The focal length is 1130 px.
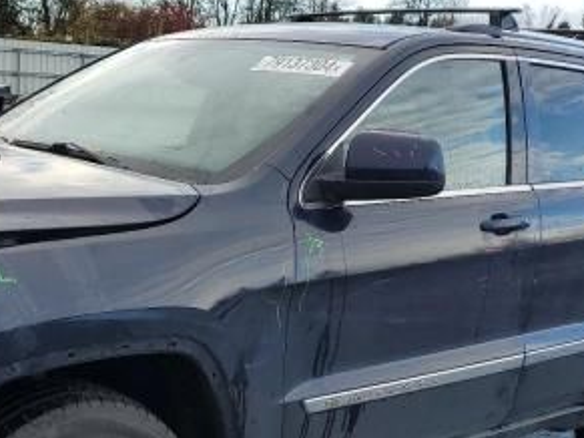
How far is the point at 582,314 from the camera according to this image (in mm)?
4437

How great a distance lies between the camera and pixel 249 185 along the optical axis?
3297mm

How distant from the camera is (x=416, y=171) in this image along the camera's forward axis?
3.39 meters

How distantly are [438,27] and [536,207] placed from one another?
0.82m

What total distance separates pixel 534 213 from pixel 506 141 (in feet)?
0.93

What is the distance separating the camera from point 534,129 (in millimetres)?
4380

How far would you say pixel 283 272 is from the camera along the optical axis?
10.7 feet

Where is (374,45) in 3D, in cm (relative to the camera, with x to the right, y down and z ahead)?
(27, -58, 394)

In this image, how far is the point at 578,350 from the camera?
441 centimetres

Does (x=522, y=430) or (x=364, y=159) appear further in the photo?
(x=522, y=430)

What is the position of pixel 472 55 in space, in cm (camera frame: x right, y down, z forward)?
(63, -57, 417)

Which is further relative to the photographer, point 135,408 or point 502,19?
point 502,19

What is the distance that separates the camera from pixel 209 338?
9.97 ft

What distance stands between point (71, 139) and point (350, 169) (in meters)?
1.07

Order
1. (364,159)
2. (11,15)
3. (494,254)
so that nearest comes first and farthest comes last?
(364,159) → (494,254) → (11,15)

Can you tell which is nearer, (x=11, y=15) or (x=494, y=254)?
(x=494, y=254)

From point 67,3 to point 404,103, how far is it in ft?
154

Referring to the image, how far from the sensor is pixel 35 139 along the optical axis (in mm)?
3963

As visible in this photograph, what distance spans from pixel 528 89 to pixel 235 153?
1405 mm

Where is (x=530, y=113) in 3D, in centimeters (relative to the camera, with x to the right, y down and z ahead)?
(88, -38, 437)

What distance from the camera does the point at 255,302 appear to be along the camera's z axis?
317 cm

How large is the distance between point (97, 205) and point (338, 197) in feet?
2.60

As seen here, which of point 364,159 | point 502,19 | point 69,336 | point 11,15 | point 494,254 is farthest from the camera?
point 11,15
